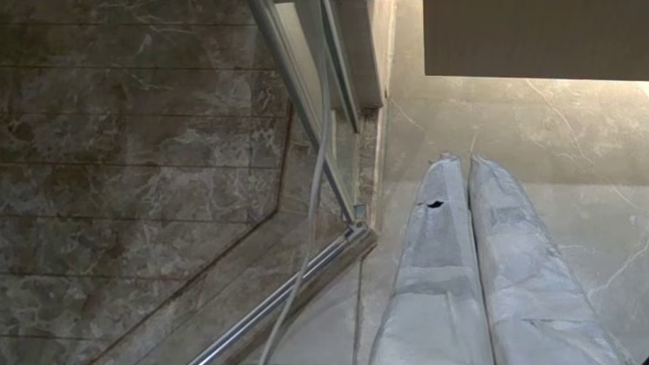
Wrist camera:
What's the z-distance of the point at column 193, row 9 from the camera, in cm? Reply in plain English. The point at column 193, row 9 sits 89.2 centimeters from the camera.
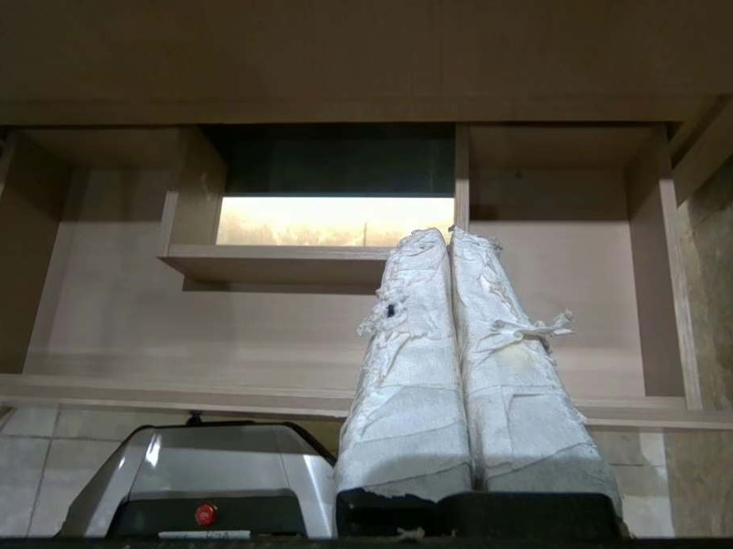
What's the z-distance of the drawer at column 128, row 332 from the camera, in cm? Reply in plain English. The drawer at column 128, row 332 sits 81.6 centimeters from the camera.
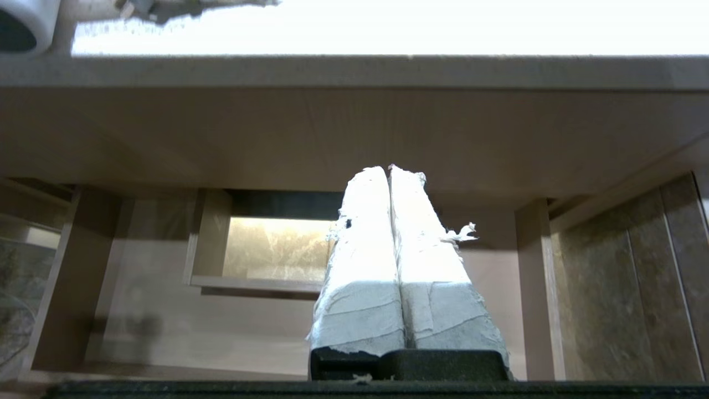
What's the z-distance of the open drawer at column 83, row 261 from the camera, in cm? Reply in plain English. The open drawer at column 83, row 261 sits 74.6 centimeters from the camera.
